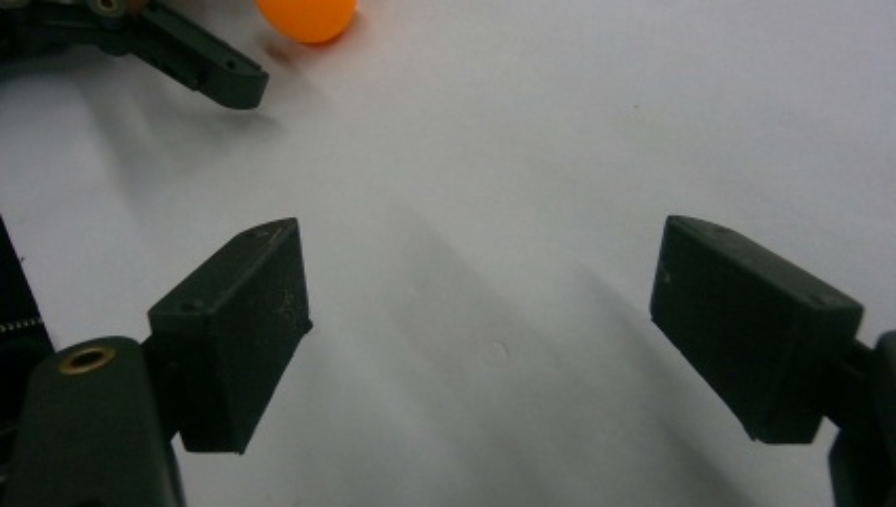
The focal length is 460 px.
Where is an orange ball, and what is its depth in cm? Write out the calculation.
Pixel: (307, 26)
Edges: (269, 22), (349, 22)
Size in the image = 349 − 269 = 80 px
Real size ≈ 3.0 cm
Depth = focal length × real size ÷ size in the image = 460 × 3.0 ÷ 80 = 17.2 cm
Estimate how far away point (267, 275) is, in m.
0.08
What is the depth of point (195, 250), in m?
0.15
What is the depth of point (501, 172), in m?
0.14
